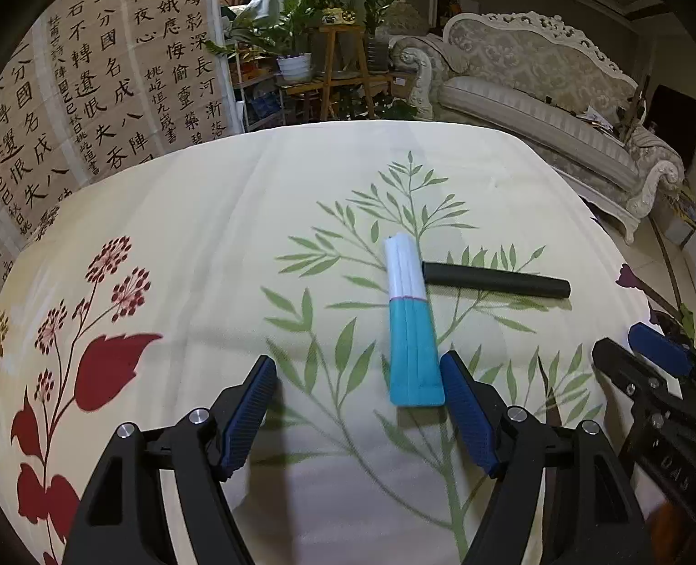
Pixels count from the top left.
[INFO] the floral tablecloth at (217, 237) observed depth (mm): 178
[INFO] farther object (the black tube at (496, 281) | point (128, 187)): point (128, 187)
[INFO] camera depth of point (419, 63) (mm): 1191
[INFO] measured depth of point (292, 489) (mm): 88
